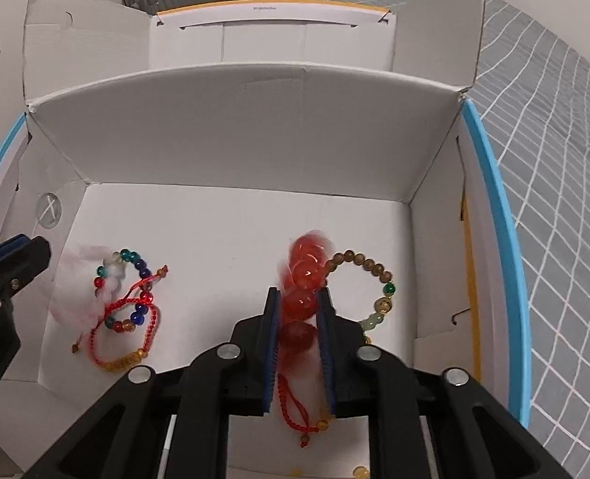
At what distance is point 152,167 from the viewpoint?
0.722 ft

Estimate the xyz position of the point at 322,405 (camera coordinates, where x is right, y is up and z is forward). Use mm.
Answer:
(17, -110, 168)

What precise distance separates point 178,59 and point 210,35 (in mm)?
56

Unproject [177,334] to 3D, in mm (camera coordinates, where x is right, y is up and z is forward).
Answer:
(-85, -70, 190)

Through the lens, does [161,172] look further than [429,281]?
Yes

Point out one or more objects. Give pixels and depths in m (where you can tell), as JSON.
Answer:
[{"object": "box", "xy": [245, 133], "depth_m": 0.179}, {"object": "grey checked bed", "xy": [572, 156]}, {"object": "multicolour bead bracelet", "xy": [124, 292]}, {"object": "brown bead bracelet", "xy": [362, 282]}, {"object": "blurred red bead bracelet", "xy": [304, 296]}]

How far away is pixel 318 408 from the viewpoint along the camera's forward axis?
0.549 feet

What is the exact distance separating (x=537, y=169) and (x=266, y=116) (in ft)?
1.139

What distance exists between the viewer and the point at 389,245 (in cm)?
21.4

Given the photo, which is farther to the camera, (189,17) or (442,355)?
(189,17)

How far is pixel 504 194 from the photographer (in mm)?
100

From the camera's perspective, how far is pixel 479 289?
10.9 cm

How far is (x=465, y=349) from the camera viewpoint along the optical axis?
0.375 ft

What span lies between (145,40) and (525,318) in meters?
0.480

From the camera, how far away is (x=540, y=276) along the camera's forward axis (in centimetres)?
20.0

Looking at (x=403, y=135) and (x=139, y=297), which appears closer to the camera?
(x=403, y=135)

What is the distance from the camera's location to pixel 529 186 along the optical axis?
9.88 inches

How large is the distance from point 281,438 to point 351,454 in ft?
0.161
